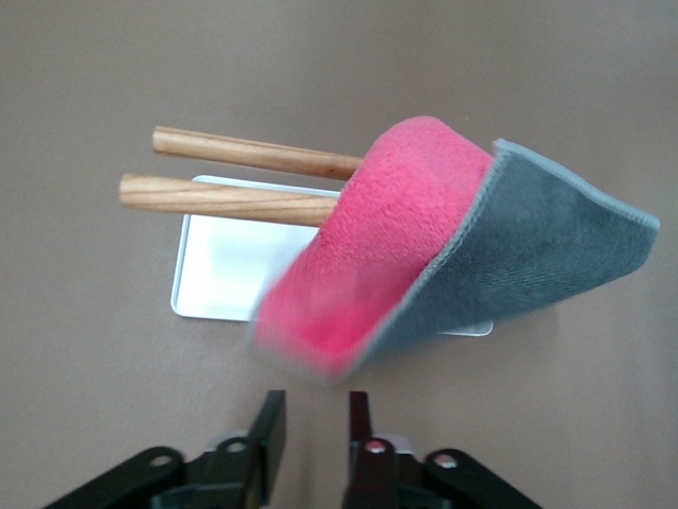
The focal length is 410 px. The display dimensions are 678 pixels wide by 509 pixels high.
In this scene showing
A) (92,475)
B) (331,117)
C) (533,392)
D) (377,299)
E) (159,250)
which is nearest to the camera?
(377,299)

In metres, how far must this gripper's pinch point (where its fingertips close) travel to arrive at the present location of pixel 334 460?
0.131

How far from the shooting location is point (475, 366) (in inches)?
12.19

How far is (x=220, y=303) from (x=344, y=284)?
14.3 cm

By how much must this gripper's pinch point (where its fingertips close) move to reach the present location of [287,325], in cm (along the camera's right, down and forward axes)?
(-1.7, -3.0, 3.8)

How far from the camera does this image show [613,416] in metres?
0.320

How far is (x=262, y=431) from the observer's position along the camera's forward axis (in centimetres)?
12.9

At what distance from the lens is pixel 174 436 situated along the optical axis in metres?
0.260

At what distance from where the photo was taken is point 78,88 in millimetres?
312

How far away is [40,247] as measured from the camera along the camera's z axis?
27.6 cm

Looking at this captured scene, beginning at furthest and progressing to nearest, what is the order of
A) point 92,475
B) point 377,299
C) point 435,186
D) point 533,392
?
point 533,392 → point 92,475 → point 377,299 → point 435,186

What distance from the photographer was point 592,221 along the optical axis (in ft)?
0.470

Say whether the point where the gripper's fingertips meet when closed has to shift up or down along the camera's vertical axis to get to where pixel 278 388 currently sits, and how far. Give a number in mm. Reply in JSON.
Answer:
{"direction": "down", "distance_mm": 26}

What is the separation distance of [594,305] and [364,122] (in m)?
0.249

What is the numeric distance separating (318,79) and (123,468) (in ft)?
1.076

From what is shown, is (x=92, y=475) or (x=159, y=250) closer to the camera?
(x=92, y=475)

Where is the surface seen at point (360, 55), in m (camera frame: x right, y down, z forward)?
(0.017, -0.184, 0.370)

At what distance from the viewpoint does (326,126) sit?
1.126ft

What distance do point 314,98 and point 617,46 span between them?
1.128ft

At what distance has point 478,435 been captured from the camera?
29.6cm

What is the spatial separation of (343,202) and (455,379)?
20.5 cm

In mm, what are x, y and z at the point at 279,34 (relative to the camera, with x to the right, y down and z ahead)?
(-56, -198, 360)

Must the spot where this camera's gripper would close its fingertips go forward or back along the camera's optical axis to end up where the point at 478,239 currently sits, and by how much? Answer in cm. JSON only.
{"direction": "back", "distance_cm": 2.6}

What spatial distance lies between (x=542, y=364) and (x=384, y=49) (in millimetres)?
306

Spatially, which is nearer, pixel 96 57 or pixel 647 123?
pixel 96 57

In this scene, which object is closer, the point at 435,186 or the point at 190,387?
the point at 435,186

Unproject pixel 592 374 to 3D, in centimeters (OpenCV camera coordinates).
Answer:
(20.1, 9.3, 32.6)
